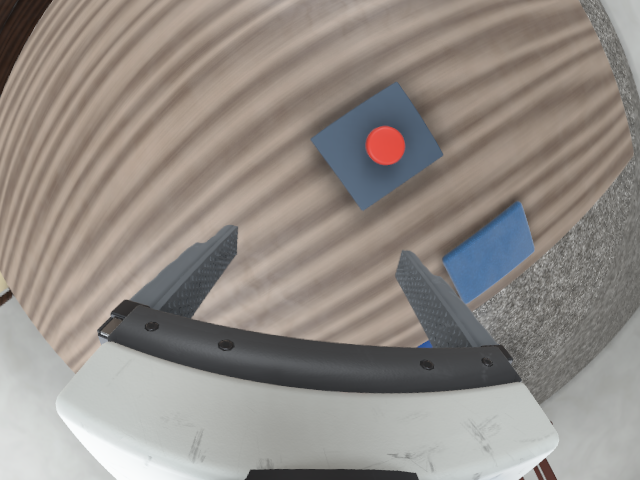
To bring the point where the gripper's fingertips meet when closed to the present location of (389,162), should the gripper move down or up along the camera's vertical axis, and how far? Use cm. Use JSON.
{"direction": "up", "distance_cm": 9.5}

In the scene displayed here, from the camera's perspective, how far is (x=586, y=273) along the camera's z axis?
1258mm

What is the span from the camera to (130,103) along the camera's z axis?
1.004 feet

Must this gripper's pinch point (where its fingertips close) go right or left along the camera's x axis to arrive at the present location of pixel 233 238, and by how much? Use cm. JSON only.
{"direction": "left", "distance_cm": 6.3}

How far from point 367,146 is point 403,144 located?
41 mm

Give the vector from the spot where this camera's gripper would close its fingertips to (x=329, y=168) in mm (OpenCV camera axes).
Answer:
(13, -104, 139)

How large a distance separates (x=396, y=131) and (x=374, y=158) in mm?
40

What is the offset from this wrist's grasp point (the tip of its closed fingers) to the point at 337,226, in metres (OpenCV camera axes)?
(0.025, -0.028, 0.166)

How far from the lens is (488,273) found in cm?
38.3

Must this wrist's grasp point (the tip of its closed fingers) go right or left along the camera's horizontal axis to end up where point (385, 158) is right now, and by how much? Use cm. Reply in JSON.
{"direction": "right", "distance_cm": 7.2}

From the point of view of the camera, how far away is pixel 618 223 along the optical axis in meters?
1.125

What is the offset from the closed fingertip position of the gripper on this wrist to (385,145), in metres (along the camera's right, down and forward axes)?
(0.072, -0.112, 0.067)

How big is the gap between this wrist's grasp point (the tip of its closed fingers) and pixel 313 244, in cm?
17.5

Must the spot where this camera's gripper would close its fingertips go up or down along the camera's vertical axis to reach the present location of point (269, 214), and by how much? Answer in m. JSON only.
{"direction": "up", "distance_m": 0.045}

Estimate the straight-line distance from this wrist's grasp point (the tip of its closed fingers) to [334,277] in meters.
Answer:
0.200

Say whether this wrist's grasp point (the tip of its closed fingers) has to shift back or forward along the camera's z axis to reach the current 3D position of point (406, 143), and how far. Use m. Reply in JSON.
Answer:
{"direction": "forward", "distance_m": 0.093}

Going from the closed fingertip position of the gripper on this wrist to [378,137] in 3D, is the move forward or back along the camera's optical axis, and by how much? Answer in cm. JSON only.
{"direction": "forward", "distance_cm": 6.4}

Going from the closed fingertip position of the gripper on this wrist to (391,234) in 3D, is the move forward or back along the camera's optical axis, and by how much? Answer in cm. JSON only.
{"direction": "forward", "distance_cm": 17.0}

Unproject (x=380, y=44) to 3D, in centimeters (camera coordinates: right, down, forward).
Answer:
(8.1, -26.1, 28.7)

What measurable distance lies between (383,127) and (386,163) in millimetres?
40
